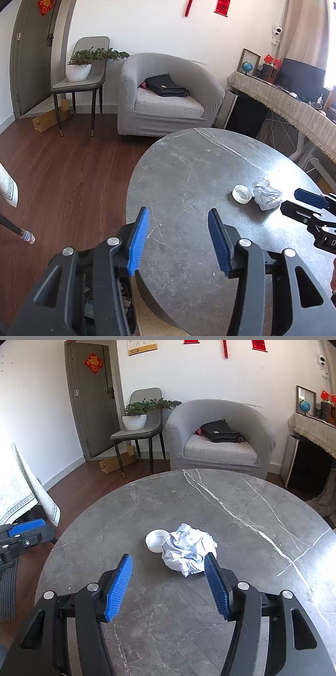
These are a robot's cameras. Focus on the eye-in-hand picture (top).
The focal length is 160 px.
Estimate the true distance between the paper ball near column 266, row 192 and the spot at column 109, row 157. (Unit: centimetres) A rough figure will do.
They're about 98 centimetres apart.
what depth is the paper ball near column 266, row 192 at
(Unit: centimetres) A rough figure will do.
20 centimetres.
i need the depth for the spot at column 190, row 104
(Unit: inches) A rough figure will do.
Close to 40 inches.
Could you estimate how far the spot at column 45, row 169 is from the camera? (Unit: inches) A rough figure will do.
Somewhere near 32 inches.
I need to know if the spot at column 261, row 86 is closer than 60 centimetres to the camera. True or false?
False
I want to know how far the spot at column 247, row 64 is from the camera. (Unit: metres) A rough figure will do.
1.23 metres, roughly.
